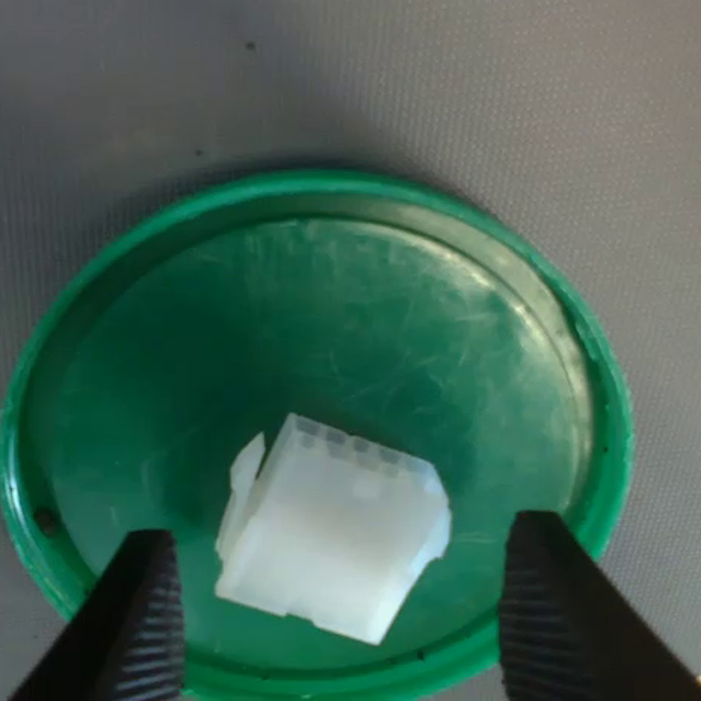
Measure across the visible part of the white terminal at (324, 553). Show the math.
True size ≈ 2.7 cm
Edges: (304, 618), (361, 438)
Apparent size = √((361 - 304)² + (618 - 438)²) = 189 px
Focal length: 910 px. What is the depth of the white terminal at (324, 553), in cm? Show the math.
Depth = focal length × true size / apparent size = 910 × 2.7 / 189 = 13.0 cm
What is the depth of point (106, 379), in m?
0.125
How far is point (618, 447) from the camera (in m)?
0.130
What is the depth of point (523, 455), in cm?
13.1
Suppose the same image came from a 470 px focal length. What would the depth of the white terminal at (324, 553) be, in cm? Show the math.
Depth = focal length × true size / apparent size = 470 × 2.7 / 189 = 6.7 cm
